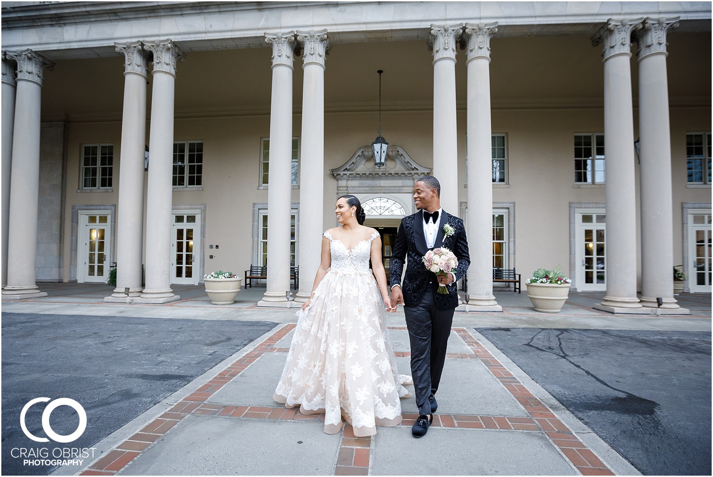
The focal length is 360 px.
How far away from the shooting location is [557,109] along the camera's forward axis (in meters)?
13.6

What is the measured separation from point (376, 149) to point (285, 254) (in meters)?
4.44

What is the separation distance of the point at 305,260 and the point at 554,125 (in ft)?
36.1

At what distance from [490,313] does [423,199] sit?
20.2 ft

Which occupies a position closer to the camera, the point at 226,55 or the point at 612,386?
the point at 612,386

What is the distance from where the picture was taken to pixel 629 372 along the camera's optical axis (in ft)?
13.6

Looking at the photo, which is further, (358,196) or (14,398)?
(358,196)

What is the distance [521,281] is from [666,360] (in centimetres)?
887

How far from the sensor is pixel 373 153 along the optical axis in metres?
13.2

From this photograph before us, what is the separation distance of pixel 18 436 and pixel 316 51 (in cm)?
874

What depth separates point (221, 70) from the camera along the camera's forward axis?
12.0 meters

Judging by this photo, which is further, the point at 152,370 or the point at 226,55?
the point at 226,55

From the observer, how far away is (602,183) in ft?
43.6

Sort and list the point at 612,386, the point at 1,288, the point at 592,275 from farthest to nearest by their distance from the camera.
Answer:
the point at 592,275 > the point at 1,288 > the point at 612,386

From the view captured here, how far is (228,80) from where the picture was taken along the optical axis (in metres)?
12.6

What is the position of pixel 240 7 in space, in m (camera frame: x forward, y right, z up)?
(9.02, -2.86, 5.70)

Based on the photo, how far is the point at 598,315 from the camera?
8047 mm

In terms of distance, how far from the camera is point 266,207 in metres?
14.4

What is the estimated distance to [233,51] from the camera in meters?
11.0

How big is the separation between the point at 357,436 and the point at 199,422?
123cm

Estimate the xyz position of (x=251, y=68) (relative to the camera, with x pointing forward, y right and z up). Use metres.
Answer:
(11.90, -3.42, 5.54)

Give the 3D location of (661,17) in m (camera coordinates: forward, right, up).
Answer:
(8.24, 6.90, 4.99)

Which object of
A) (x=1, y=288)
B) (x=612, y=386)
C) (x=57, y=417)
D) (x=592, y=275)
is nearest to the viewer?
(x=57, y=417)
